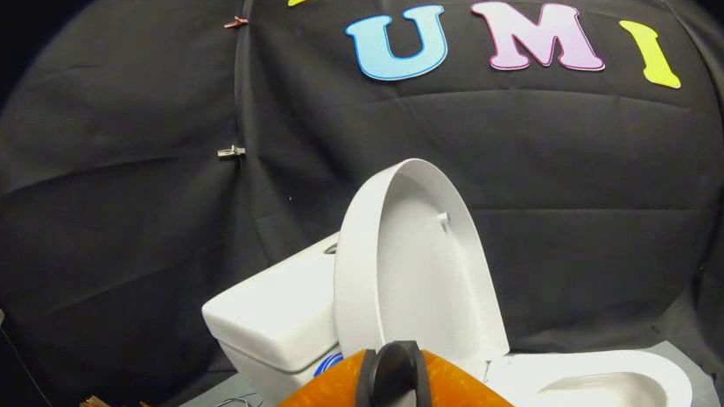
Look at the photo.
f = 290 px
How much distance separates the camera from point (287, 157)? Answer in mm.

960 millimetres.

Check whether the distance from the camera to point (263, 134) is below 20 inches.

Nope.

